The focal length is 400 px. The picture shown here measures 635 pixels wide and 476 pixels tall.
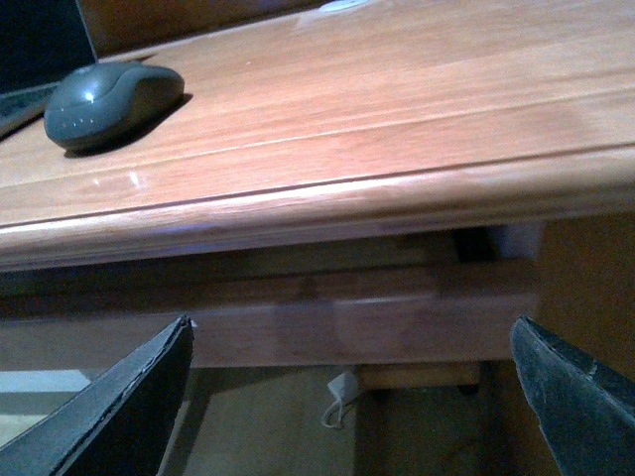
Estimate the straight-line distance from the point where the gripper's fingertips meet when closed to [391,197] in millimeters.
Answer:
60

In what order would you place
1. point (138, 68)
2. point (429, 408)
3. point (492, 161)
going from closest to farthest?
point (492, 161) < point (138, 68) < point (429, 408)

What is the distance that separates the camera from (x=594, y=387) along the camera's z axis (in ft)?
0.245

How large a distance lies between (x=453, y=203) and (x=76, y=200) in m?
0.169

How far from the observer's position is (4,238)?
0.169 meters

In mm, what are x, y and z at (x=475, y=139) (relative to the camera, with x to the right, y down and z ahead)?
(62, -40, 153)

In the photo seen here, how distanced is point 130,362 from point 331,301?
10.8cm

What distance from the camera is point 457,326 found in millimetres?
170

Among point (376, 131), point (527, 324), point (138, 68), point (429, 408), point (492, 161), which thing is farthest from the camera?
point (429, 408)

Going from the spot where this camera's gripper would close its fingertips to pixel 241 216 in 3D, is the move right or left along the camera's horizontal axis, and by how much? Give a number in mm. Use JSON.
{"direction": "left", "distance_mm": 37}

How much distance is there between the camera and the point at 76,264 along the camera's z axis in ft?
0.566

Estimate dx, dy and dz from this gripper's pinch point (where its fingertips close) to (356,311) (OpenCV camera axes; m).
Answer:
(0.009, 0.008, 0.075)

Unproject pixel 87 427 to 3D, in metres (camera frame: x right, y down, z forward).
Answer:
(-0.037, 0.030, 0.063)

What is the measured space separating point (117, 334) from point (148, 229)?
0.268ft

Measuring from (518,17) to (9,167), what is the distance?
0.363m

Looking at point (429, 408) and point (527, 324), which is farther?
point (429, 408)

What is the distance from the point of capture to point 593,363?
0.080m

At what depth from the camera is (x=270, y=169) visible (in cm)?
16.9

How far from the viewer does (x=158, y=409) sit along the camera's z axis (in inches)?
3.22

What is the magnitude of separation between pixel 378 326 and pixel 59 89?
0.748 ft

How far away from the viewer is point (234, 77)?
316 millimetres

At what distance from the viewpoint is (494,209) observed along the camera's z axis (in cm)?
13.7

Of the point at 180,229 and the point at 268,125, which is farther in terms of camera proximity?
the point at 268,125

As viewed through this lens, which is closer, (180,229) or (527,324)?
(527,324)

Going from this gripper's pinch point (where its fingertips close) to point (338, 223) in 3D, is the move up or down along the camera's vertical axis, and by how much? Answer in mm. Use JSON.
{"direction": "up", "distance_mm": 30}

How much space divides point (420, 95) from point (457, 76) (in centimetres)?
2.9

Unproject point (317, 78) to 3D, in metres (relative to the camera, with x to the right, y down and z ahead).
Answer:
(0.000, -0.110, 0.263)
